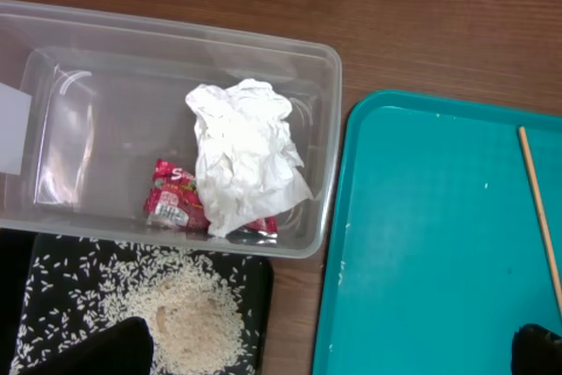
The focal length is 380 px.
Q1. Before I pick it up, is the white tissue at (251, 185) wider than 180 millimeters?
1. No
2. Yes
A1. 1

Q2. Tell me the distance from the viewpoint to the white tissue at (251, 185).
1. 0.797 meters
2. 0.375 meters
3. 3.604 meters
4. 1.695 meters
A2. 2

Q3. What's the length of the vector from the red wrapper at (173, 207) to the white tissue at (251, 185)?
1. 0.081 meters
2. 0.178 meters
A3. 1

